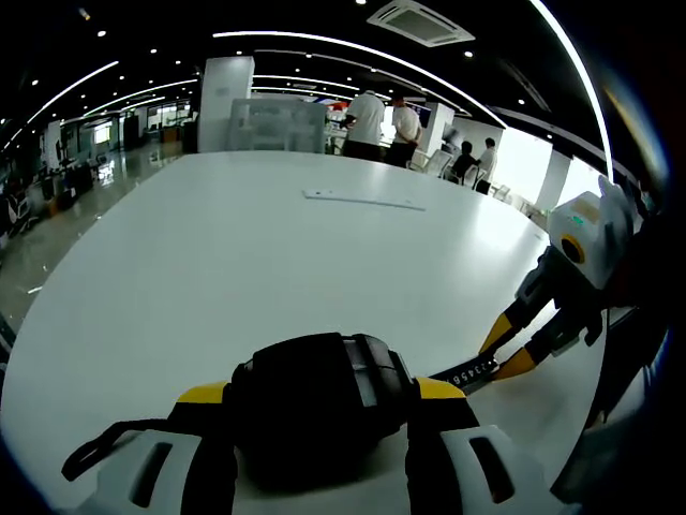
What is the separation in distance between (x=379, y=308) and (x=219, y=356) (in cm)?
15.1

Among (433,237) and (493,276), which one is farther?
(433,237)

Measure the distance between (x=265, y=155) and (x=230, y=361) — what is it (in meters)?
0.76

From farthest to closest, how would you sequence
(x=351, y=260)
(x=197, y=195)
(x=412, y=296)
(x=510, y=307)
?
(x=197, y=195)
(x=351, y=260)
(x=412, y=296)
(x=510, y=307)

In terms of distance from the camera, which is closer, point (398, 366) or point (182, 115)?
point (398, 366)

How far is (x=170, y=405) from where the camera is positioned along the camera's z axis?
10.6 cm

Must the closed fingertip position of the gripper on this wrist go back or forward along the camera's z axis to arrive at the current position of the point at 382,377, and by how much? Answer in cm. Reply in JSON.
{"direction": "back", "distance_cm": 3.8}

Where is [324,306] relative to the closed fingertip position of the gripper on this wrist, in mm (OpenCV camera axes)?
(-11, -26, 92)

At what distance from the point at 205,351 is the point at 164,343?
1.55 inches

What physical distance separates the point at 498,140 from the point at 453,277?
692.3 cm

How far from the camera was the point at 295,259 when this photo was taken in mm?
256

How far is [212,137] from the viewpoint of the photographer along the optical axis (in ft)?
11.63

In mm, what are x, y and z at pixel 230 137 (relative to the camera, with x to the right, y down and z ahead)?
(-513, -674, 923)

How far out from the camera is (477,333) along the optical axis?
0.20 m

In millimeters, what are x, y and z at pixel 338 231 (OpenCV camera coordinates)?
(8, -58, 324)

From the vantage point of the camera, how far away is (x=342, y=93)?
16.547 feet

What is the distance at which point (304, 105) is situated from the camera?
0.90 meters

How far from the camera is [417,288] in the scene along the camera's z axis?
25.0cm

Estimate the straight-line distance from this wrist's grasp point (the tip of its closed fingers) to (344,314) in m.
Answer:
0.09

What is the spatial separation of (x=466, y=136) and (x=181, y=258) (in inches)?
294.68

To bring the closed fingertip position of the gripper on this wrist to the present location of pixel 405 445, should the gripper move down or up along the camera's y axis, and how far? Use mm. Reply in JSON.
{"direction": "down", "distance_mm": 59}

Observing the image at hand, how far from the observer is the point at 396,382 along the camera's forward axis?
0.265 ft

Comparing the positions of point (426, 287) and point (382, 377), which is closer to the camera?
point (382, 377)

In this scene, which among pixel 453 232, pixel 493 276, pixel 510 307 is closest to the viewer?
pixel 510 307

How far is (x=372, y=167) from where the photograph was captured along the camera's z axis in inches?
30.15

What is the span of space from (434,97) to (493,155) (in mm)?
3438

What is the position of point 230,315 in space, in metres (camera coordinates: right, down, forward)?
(-0.087, 0.038, 0.179)
